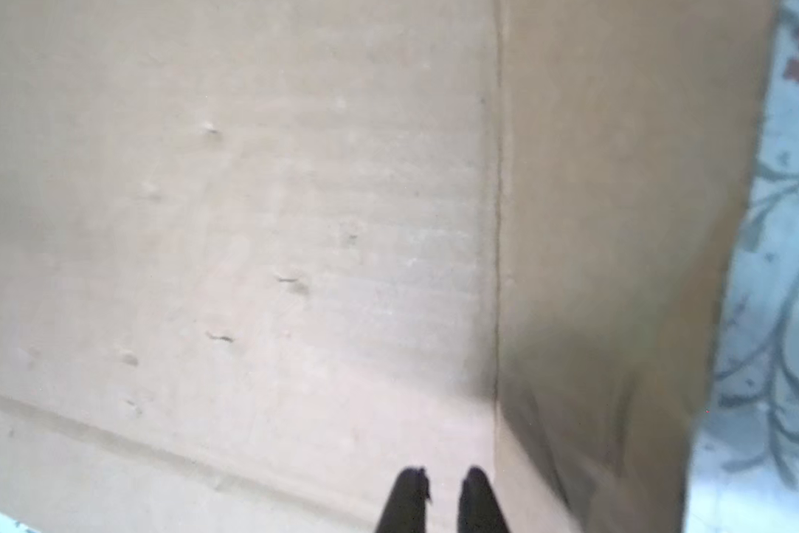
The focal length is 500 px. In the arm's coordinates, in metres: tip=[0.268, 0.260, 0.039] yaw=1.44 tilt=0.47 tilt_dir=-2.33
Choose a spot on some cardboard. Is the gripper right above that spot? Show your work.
Cardboard: at (288, 80)
Spot straight below the gripper: (473, 426)
Error right in the image ≈ -0.042 m
Error up in the image ≈ 0.073 m
Image right, in the arm's axes = (cos(yaw), sin(yaw)) = (cos(1.44), sin(1.44)) = (0.130, 0.991)
Image up, in the arm's axes = (-sin(yaw), cos(yaw)) = (-0.991, 0.130)
Move = error right × image right + error up × image up = -0.042 × (0.130, 0.991) + 0.073 × (-0.991, 0.130) = (-0.078, -0.032) m
Target = tip + move = (0.268, 0.260) + (-0.078, -0.032) = (0.190, 0.228) m
Length of the move = √((-0.078)² + (-0.032)²) = 0.084 m
Lined up (within 0.02 m)? 0.084 ≥ 0.02, so no
